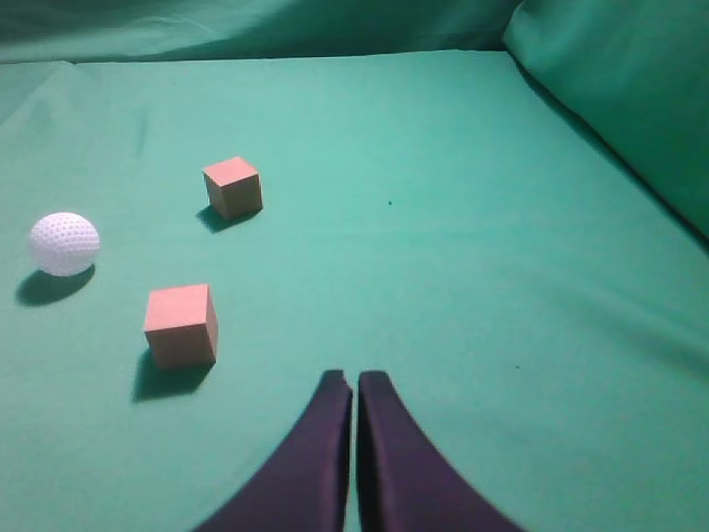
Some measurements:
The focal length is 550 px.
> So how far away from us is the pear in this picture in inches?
can't see any pear
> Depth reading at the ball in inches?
approx. 12.2 inches
